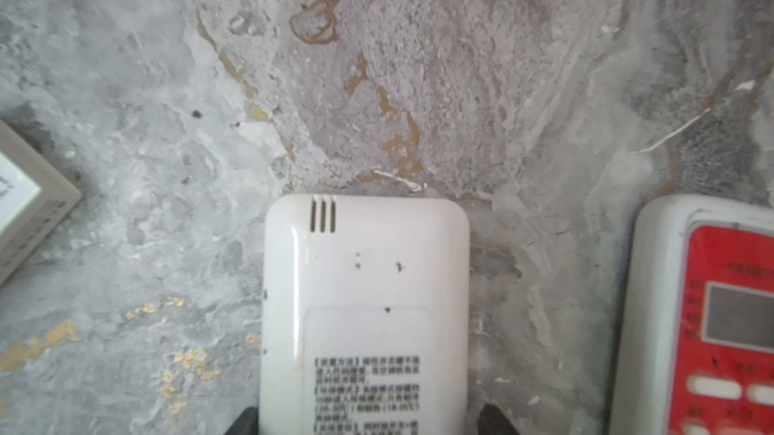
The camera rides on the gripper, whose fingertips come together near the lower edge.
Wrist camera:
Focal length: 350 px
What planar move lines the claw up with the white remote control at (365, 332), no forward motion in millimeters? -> 0 millimeters to the left; 28 millimeters up
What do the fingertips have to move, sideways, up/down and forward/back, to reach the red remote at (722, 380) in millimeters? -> 98 millimeters to the right; 9 millimeters up; 5 millimeters forward
